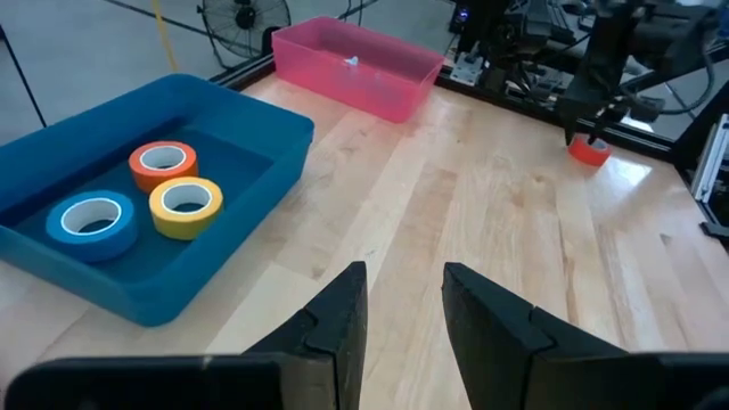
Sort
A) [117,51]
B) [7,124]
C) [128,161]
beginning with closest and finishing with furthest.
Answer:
[128,161] < [7,124] < [117,51]

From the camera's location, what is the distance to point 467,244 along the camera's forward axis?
404mm

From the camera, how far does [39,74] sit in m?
2.035

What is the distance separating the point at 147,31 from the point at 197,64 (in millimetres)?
635

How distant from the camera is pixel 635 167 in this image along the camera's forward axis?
2.054 feet

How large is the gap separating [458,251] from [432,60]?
430 millimetres

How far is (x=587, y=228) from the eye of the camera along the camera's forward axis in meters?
0.470

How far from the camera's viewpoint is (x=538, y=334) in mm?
64

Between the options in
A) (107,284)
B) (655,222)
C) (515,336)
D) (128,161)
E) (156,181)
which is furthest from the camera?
(655,222)

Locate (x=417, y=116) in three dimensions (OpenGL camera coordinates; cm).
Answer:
(8.2, 15.1, -60.7)

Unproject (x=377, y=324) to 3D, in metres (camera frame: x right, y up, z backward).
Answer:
(0.008, -0.097, -0.309)

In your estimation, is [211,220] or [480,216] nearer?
[211,220]

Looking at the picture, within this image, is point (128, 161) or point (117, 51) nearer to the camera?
point (128, 161)

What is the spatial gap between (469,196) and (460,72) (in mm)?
381

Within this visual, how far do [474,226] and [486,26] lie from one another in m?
0.460

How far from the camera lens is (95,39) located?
96.82 inches

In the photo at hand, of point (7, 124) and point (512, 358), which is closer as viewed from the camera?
point (512, 358)

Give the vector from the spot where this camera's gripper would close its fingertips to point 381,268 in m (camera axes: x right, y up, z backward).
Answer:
(0.003, -0.038, -0.247)

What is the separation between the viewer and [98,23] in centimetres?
264.3

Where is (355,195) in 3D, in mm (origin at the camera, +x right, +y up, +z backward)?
(-14, 16, -431)

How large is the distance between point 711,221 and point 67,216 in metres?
0.791

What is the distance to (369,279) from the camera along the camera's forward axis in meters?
0.343

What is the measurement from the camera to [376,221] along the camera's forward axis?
403mm

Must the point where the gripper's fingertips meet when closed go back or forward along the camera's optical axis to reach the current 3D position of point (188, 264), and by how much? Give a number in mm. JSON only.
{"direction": "forward", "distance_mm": 150}

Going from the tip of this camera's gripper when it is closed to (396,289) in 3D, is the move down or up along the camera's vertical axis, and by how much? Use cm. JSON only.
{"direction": "down", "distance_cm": 5.6}

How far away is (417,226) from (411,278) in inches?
2.94

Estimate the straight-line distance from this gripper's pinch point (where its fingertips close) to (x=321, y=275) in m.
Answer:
0.236
